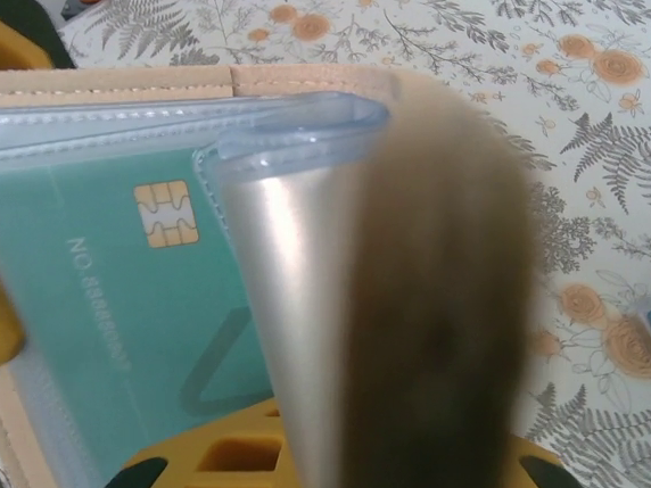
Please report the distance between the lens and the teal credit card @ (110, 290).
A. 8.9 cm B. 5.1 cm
A
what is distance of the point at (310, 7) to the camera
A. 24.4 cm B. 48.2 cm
B
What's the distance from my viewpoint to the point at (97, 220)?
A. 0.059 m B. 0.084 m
B
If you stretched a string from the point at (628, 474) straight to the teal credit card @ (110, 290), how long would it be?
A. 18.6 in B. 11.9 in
B
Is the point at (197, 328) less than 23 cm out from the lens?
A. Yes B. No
A
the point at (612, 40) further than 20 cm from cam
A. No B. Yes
B
